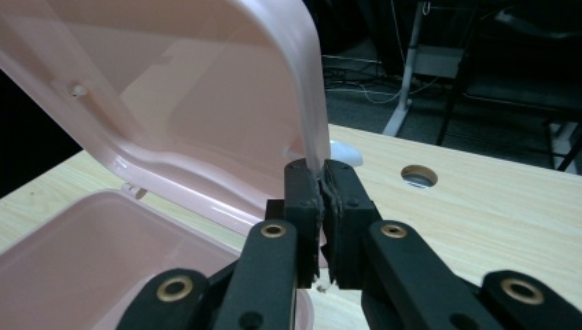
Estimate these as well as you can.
Assess if the lid at pixel (312,129) is at a larger distance from the camera than the point at (126,283). Answer yes or no.

no

Which of the point at (431,32) and the point at (107,161) is at the greater distance from the camera?

the point at (431,32)

Distance of the point at (85,209) from the lens?

24.9cm

The point at (55,171) further away than the point at (94,235)? Answer yes or no.

yes

I'd like the distance from the camera to the point at (492,153).

138.4cm

Give an estimate of the distance between the lid at pixel (312,129) and the point at (431,32).

188.9cm

